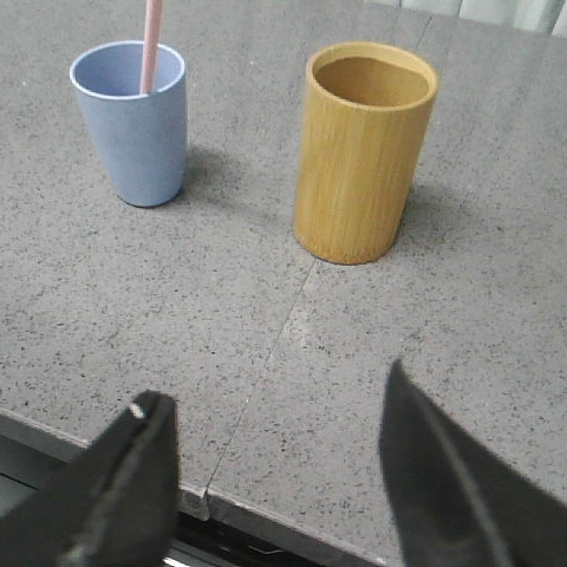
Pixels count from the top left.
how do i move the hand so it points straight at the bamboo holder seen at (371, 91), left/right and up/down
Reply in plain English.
68 mm to the right and 45 mm up should do it.
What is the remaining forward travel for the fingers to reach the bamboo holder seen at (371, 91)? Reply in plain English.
Around 323 mm to go.
